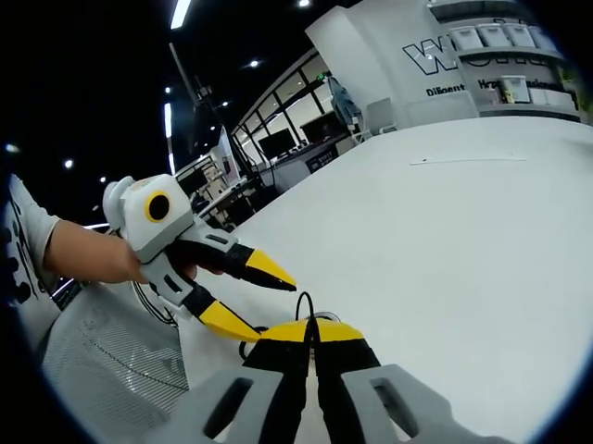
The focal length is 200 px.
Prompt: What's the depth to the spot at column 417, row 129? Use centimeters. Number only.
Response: 74.6

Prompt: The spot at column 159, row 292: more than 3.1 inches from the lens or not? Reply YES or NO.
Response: YES

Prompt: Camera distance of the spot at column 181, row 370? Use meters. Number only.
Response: 0.179

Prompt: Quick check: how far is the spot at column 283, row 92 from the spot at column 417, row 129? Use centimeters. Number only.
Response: 388.2

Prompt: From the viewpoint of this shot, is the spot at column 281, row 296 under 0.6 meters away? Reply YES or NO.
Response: YES

